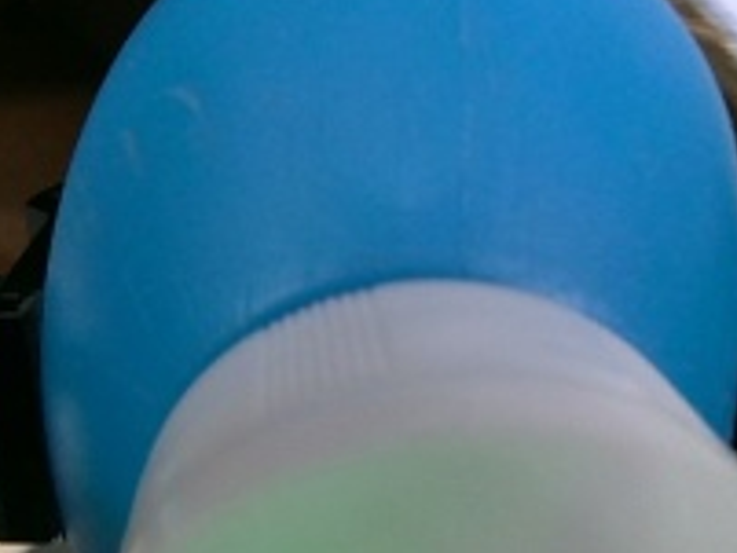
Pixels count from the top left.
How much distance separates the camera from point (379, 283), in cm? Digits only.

7.9

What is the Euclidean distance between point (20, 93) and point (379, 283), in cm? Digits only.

16.4

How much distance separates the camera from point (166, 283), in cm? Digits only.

8.1

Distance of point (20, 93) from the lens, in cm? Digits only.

20.2

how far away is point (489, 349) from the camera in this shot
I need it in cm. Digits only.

6.8

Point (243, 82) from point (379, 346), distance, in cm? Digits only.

3.1

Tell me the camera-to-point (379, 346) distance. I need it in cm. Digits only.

7.0

